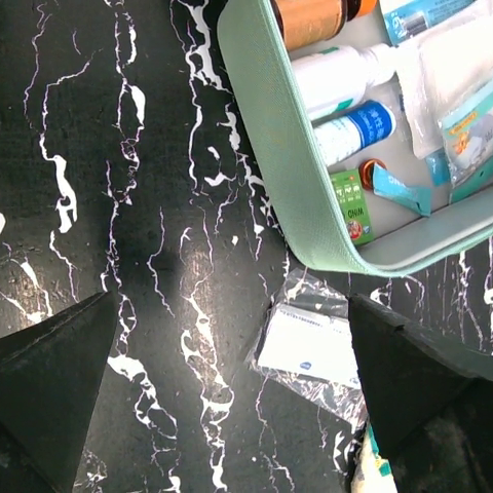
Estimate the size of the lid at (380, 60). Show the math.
Real size ≈ 2.7 cm
Edges: (377, 46), (385, 83)
Apparent size = √((385 − 377)² + (83 − 46)²) = 38 px
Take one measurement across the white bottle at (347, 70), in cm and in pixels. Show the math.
Real size ≈ 4.2 cm
Edges: (339, 46), (359, 103)
Apparent size = √((359 − 339)² + (103 − 46)²) = 60 px
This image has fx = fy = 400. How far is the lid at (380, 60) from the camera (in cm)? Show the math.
Depth = focal length × real size ÷ apparent size = 400 × 2.7 ÷ 38 = 28.4 cm
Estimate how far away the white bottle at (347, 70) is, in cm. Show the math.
Depth = focal length × real size ÷ apparent size = 400 × 4.2 ÷ 60 = 28.0 cm
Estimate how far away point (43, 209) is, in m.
0.27
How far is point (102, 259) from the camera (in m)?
0.28
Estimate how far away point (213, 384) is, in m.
0.31
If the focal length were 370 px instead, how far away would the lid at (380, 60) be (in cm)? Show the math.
Depth = focal length × real size ÷ apparent size = 370 × 2.7 ÷ 38 = 26.3 cm
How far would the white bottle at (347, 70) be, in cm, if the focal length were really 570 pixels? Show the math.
Depth = focal length × real size ÷ apparent size = 570 × 4.2 ÷ 60 = 39.9 cm
